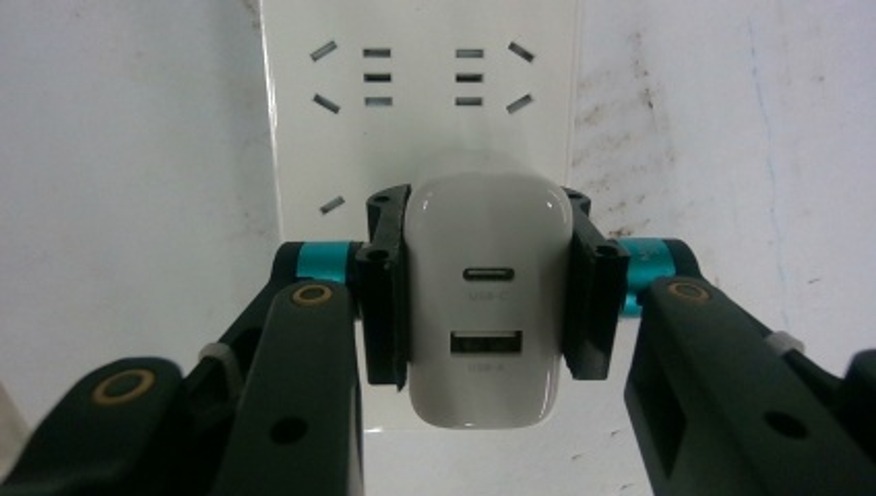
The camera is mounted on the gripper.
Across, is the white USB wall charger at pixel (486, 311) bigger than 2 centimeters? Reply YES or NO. YES
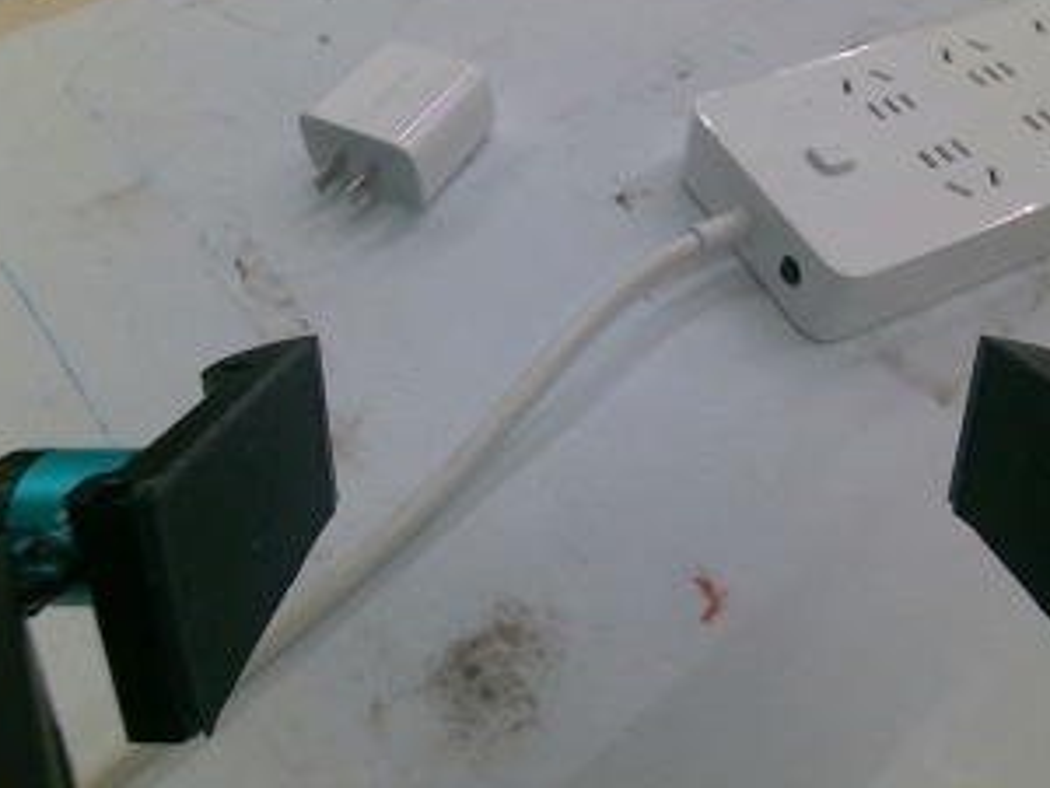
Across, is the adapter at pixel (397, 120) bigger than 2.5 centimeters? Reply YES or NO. YES
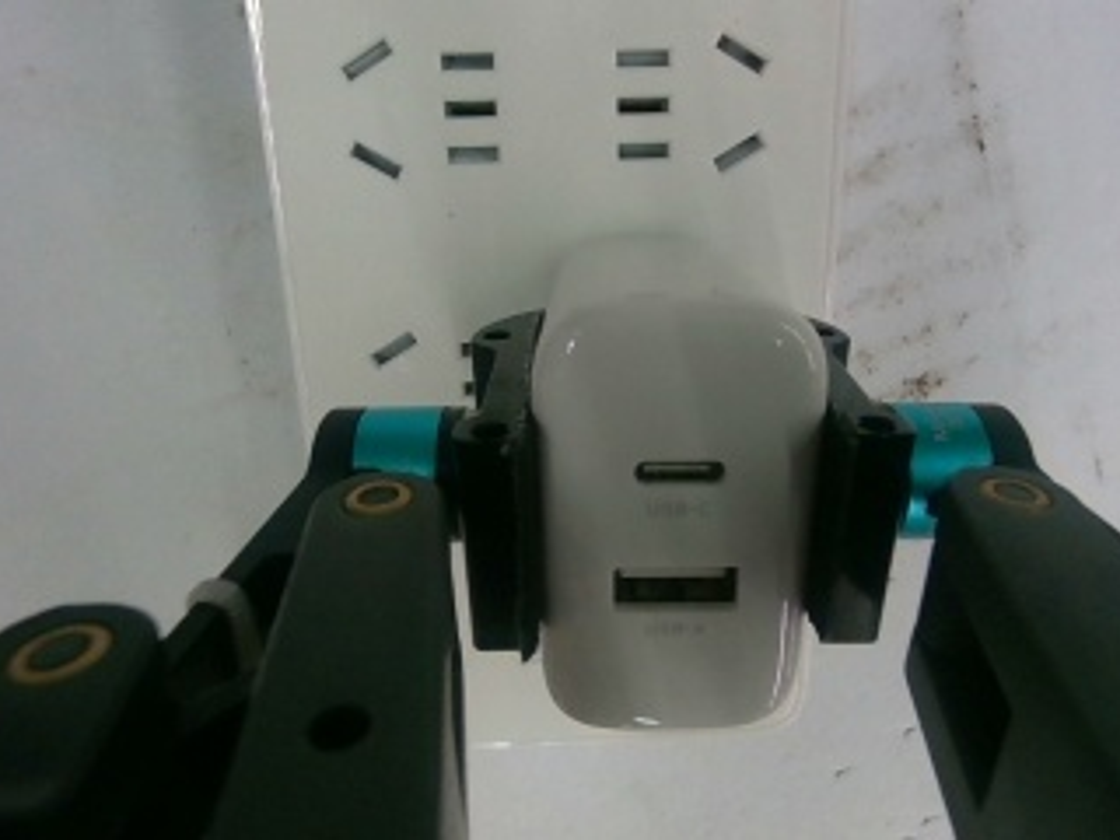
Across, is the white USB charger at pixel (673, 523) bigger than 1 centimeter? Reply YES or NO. YES
